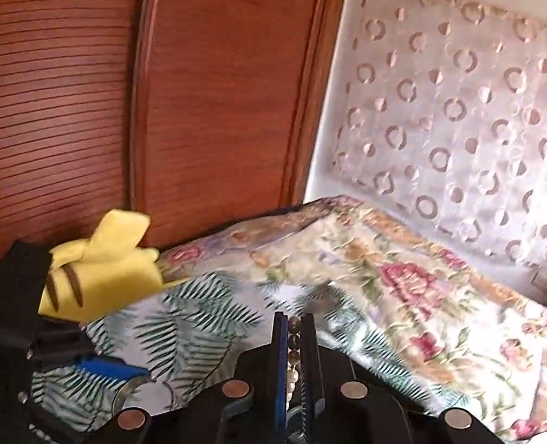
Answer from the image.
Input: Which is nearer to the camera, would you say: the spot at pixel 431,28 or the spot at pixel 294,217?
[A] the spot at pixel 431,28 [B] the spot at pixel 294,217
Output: B
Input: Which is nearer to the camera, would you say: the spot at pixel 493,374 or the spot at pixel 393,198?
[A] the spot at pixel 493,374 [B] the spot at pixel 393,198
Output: A
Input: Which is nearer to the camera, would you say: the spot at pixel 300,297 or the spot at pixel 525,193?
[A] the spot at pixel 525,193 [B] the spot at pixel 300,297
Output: B
